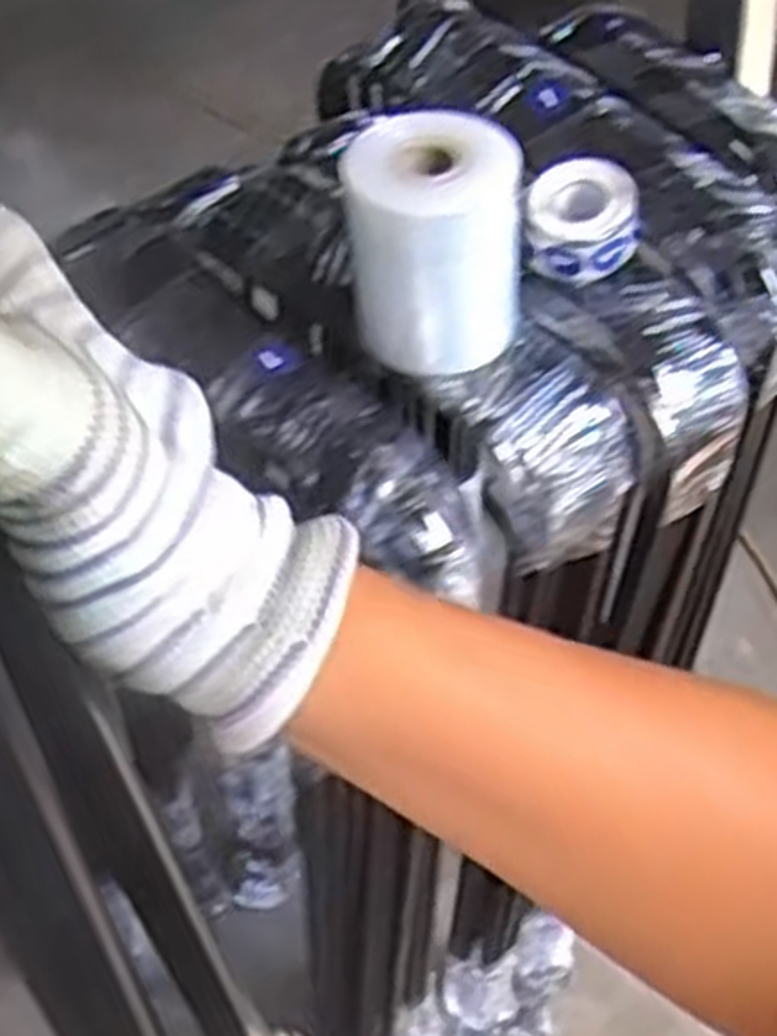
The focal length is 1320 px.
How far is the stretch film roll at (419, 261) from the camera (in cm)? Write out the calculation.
Opposite edges: (430, 110), (430, 378)
Real span ~ 13.3 cm
Span in the image = 378 - 110 = 268 px
Depth = focal length * real span / span in the image = 1320 * 13.3 / 268 = 65.5 cm
